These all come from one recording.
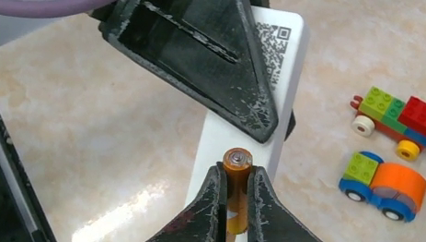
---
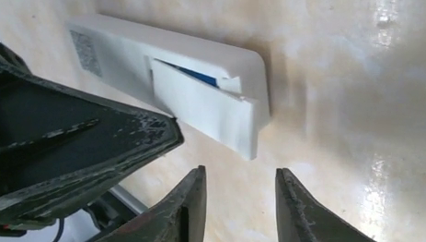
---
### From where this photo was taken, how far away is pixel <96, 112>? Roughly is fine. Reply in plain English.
Looks like 0.18 m.

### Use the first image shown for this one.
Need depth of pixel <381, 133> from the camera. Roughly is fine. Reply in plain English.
Its depth is about 0.52 m.

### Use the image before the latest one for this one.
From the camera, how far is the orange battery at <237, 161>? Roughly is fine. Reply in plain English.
The depth is 0.14 m.

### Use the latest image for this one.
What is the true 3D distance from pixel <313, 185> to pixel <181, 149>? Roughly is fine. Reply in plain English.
That's roughly 0.11 m.

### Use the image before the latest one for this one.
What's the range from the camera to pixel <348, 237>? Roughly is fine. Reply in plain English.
That's 0.46 m.

